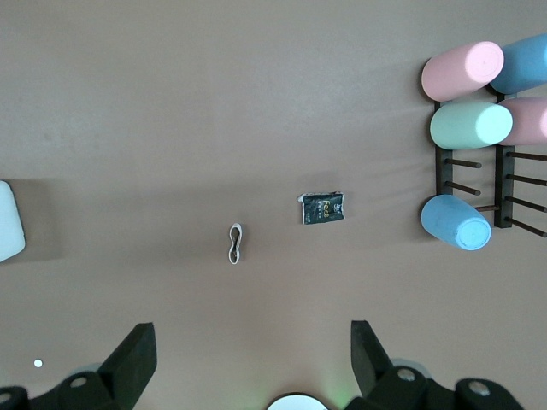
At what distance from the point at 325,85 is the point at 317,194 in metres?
0.187

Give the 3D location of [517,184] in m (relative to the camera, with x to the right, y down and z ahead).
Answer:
(0.437, -0.039, 0.591)

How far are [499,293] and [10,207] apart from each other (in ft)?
3.059

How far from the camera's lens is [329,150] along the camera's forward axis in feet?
1.920

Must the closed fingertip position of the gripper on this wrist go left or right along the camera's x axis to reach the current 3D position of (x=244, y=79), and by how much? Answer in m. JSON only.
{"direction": "left", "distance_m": 0.043}

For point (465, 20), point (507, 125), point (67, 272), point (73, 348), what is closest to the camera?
point (507, 125)

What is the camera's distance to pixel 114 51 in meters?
0.552

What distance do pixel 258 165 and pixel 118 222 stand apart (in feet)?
0.943

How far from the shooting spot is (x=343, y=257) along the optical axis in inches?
24.85

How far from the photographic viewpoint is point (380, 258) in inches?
24.80

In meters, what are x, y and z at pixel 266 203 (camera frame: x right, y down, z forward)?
(-0.017, -0.005, 0.610)

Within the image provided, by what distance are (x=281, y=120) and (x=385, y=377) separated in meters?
0.512

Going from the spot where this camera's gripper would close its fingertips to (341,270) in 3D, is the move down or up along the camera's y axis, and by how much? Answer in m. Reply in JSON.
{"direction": "down", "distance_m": 0.064}

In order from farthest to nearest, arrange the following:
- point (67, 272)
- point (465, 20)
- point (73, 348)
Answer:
point (73, 348) → point (67, 272) → point (465, 20)

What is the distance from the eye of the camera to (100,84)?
0.564m

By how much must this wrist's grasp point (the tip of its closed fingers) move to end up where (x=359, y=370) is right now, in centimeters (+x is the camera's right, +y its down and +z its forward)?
(4.5, 0.7, -3.0)

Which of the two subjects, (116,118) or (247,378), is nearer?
(116,118)

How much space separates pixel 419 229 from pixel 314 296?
0.237 meters

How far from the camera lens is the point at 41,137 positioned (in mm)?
586

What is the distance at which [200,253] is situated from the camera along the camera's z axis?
24.99 inches

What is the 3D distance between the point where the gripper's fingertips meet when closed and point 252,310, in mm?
520

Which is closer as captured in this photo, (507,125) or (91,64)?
(507,125)

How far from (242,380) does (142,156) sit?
1.647ft

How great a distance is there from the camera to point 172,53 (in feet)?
1.808

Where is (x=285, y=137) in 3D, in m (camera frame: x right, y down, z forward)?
(0.016, -0.122, 0.581)

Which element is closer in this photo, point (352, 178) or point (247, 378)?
point (352, 178)

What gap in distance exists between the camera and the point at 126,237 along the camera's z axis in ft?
2.062
